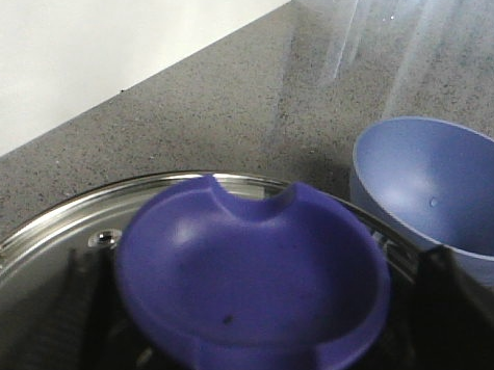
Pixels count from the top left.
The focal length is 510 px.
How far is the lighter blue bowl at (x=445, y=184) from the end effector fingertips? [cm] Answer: 34.6
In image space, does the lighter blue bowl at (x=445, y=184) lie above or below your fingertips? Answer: above
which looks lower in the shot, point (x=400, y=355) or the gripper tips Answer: point (x=400, y=355)
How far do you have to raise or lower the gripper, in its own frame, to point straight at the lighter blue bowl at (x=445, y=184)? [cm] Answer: down by 11.3
